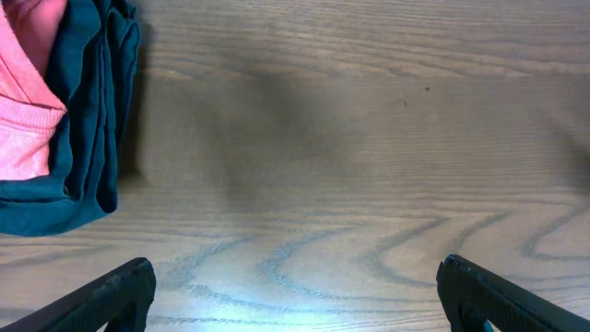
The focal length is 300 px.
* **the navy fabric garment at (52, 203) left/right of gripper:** left
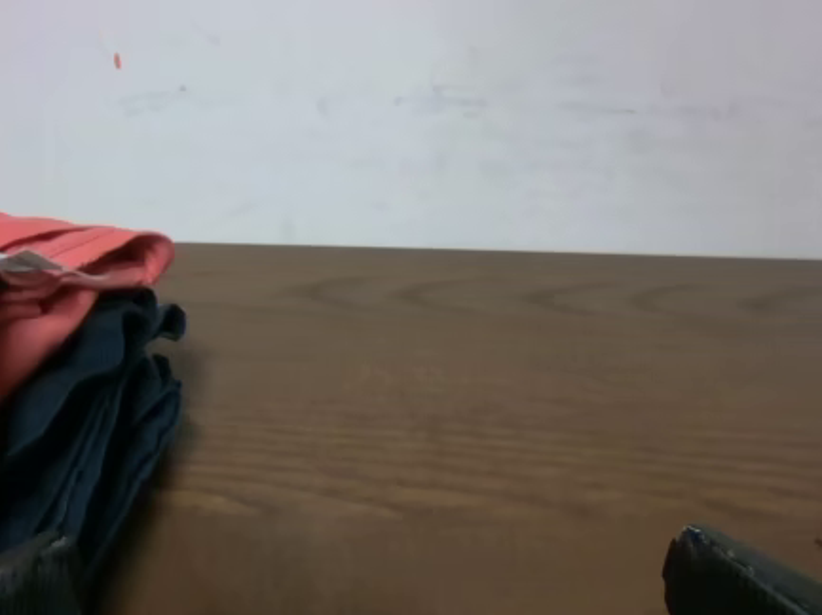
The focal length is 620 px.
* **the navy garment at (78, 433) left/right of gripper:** left
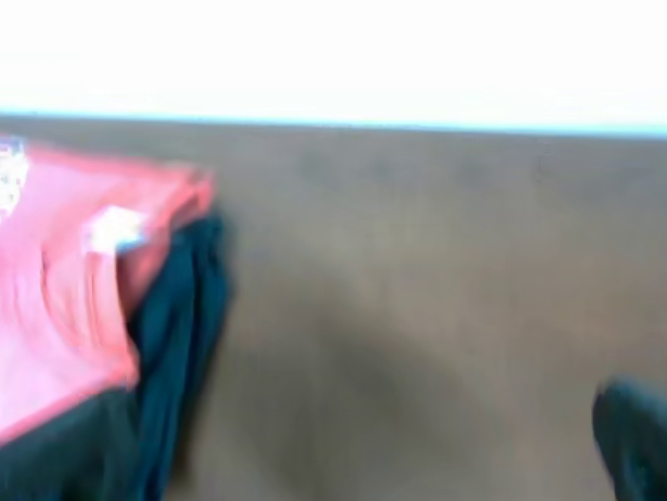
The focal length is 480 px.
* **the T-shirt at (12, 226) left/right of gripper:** left
